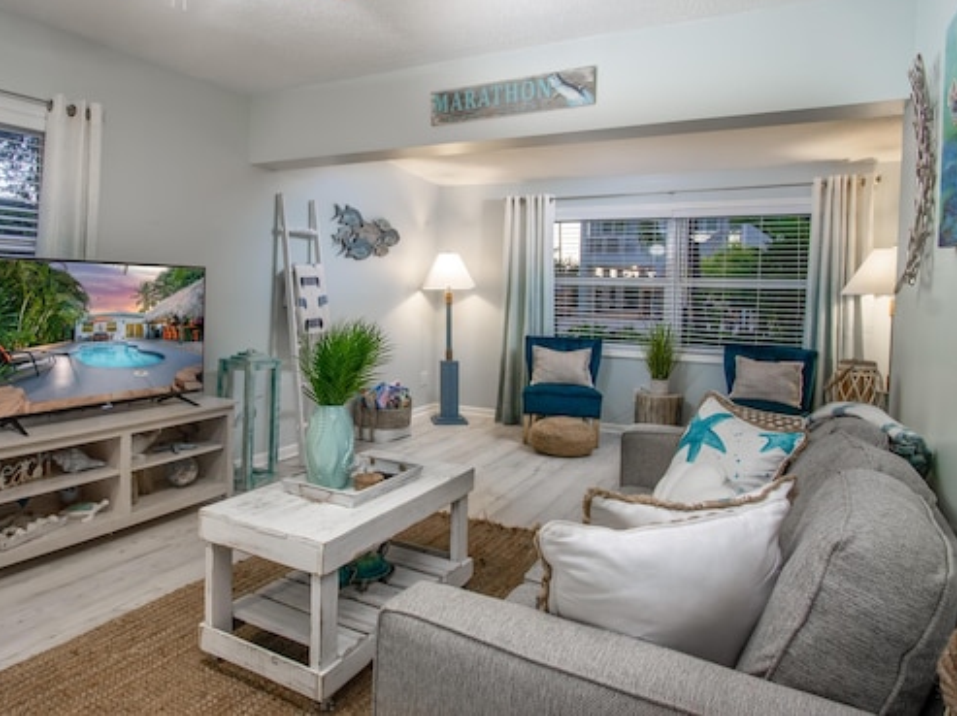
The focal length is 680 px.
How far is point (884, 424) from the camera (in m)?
1.942
